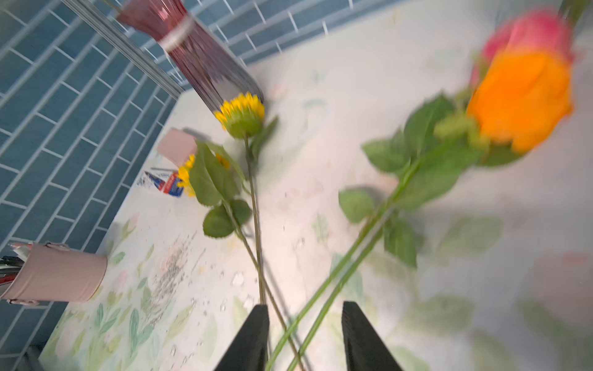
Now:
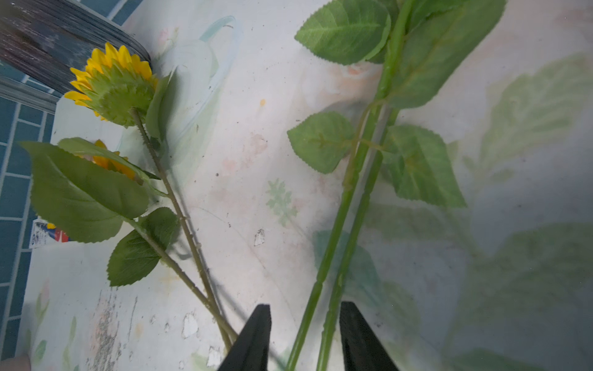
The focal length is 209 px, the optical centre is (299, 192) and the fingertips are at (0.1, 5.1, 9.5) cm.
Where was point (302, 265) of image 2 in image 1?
[321, 268]
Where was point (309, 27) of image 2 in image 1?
[370, 146]
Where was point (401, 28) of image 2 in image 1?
[411, 170]
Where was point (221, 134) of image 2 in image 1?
[296, 170]
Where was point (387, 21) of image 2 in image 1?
[408, 161]
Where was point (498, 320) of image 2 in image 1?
[416, 334]
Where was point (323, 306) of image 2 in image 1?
[325, 296]
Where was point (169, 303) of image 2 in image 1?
[228, 260]
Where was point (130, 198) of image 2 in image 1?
[227, 186]
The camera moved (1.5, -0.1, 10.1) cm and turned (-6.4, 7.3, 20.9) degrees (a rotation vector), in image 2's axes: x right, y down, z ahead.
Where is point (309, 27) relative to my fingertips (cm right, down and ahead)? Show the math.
In image 1: (370, 146)
Lens distortion: small, but non-square pixels can throw off triangulation
Estimated depth ≈ 11.7 cm
Right of the camera ≈ 0.6 cm
Down from the camera ≈ -8.6 cm
Offset = (right, down, depth) − fingertips = (0.6, -8.6, 11.7) − (0.1, 5.1, 9.5) = (0.5, -13.7, 2.2) cm
Is that point where the fingertips would close? no
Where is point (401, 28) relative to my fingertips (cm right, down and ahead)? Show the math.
In image 1: (411, 170)
Lens distortion: small, but non-square pixels can throw off triangulation
Estimated depth ≈ 10.3 cm
Right of the camera ≈ 5.0 cm
Down from the camera ≈ -7.6 cm
Offset = (right, down, depth) − fingertips = (5.0, -7.6, 10.3) − (0.1, 5.1, 9.5) = (4.9, -12.7, 0.8) cm
Is that point where the fingertips would close? no
